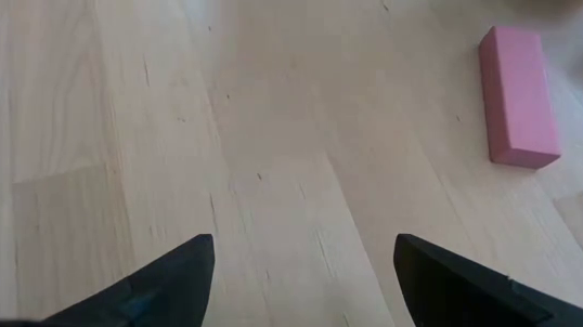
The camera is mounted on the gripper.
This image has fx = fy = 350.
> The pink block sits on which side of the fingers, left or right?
right
